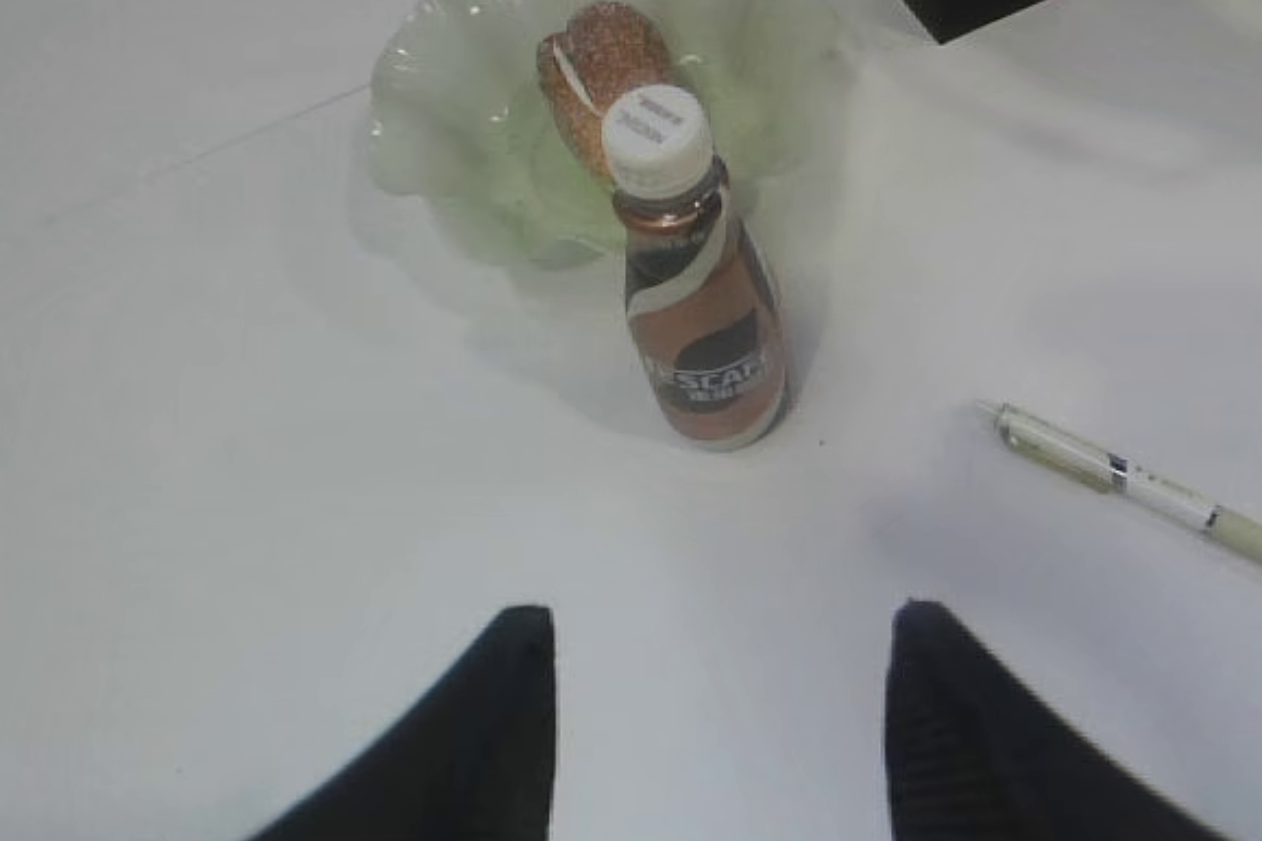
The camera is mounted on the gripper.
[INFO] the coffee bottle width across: 4.5 cm
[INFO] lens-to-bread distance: 47.4 cm
